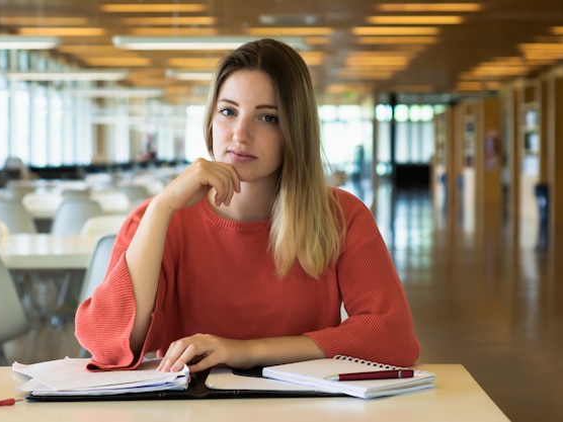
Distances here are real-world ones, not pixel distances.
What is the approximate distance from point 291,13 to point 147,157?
349 inches

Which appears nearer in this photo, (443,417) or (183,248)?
(443,417)

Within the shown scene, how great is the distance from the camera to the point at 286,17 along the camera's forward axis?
13930mm

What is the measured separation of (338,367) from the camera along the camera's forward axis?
1637mm

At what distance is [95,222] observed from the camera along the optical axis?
16.5 ft

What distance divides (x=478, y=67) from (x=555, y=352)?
55.1ft

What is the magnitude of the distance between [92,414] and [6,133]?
54.0 feet

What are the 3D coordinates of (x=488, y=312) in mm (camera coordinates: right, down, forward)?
(1418, 694, 6798)

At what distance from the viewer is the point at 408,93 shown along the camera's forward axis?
1212 inches

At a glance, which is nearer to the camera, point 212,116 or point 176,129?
point 212,116

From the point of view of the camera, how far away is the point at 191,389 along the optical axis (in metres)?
1.54

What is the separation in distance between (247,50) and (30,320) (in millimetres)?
4935

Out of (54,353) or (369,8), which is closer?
(54,353)

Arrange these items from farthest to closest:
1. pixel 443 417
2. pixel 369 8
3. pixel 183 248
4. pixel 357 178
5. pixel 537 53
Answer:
1. pixel 357 178
2. pixel 537 53
3. pixel 369 8
4. pixel 183 248
5. pixel 443 417

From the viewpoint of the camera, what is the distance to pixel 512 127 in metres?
20.6

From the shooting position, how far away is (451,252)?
10732mm

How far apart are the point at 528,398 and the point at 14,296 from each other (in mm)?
2252

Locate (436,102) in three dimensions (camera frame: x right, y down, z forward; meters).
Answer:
(5.55, -3.87, 35.45)

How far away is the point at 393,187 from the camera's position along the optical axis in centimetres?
2945

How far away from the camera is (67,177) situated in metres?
16.3

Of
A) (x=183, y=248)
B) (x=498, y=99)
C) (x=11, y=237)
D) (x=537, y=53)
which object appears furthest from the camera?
(x=498, y=99)

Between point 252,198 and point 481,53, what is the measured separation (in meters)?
17.3

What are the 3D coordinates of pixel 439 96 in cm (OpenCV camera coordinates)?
(544, -393, 3407)
